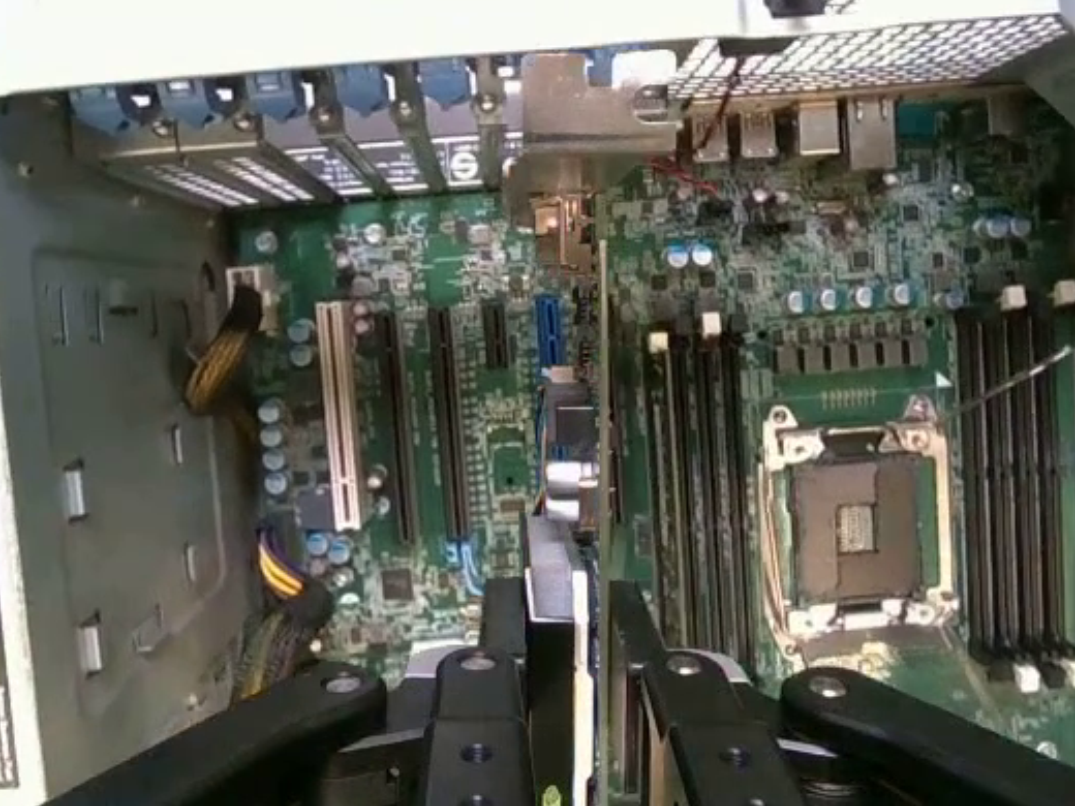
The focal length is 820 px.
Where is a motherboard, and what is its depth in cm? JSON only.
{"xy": [830, 404], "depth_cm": 31.7}
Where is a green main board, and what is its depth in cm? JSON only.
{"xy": [449, 249], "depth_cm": 31.4}
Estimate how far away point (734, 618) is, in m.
0.319
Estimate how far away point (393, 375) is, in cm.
30.8
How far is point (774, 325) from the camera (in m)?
0.316
